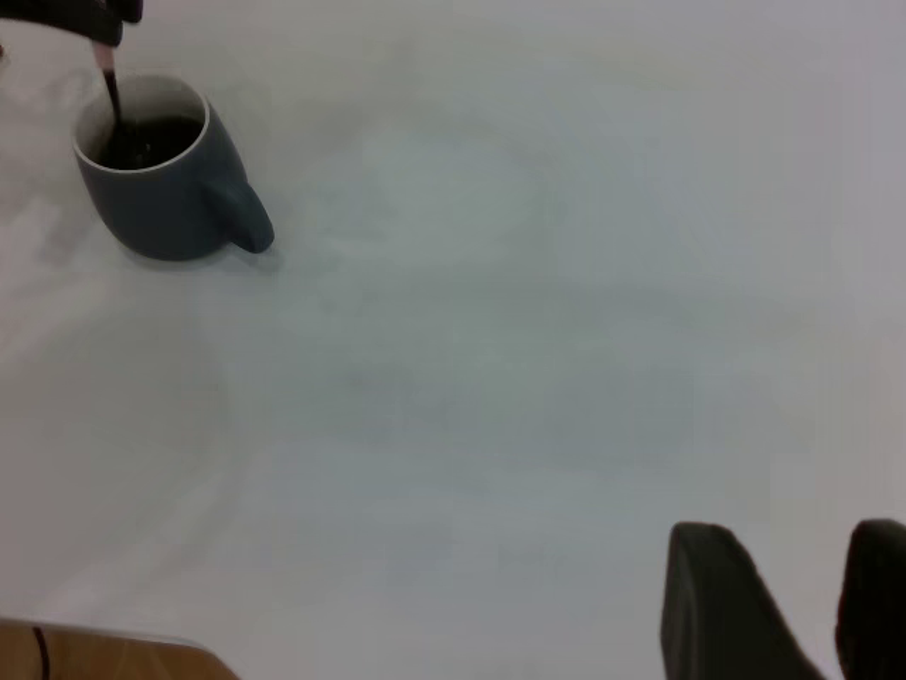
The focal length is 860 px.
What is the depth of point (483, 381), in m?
0.53
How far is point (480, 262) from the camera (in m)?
0.57
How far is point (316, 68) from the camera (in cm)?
65.0
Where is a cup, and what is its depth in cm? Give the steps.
Location: (163, 199)
Opposite edges: (119, 81), (202, 256)
Size in pixels = sqrt((202 - 119)**2 + (256 - 81)**2) = 194 px
Actual size ~ 11.9 cm
Depth = focal length * actual size / size in pixels = 860 * 11.9 / 194 = 52.8 cm
